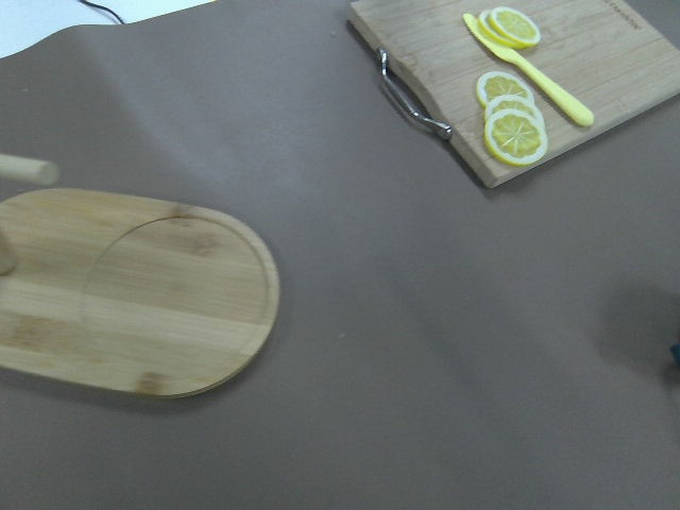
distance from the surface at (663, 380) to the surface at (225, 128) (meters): 0.402
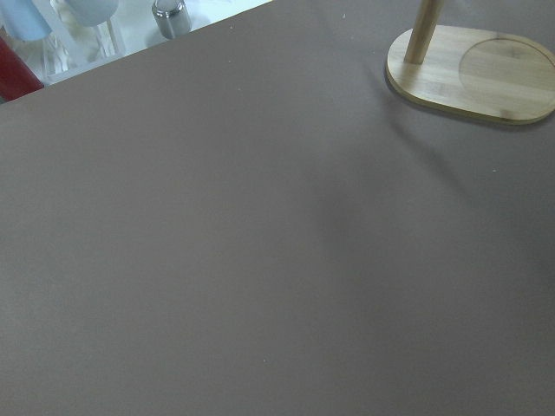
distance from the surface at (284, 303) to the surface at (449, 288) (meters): 0.169
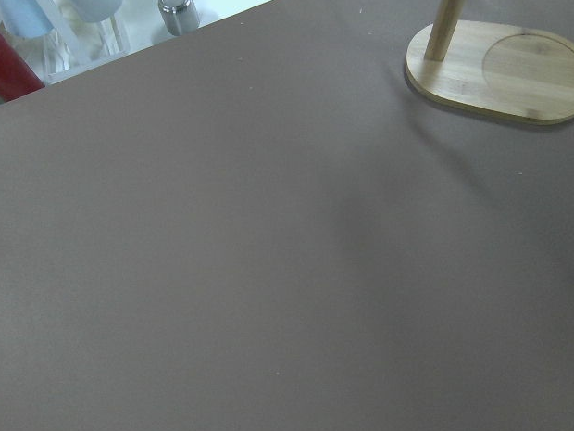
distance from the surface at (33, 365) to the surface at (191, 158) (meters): 0.266
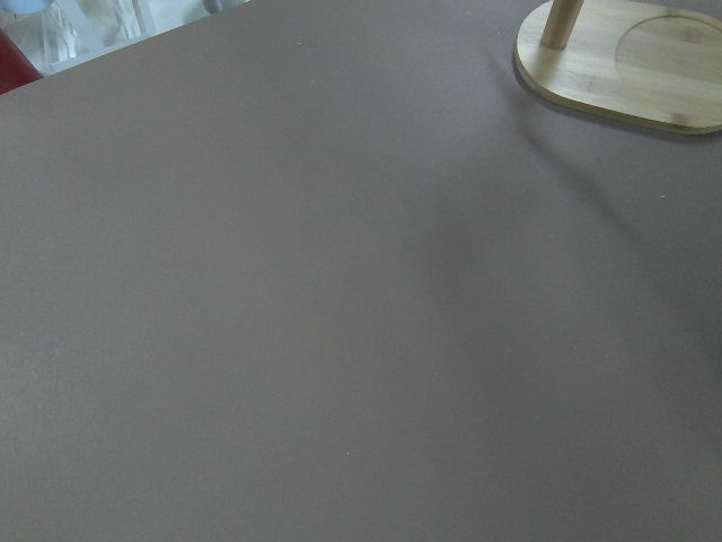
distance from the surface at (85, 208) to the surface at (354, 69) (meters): 0.278
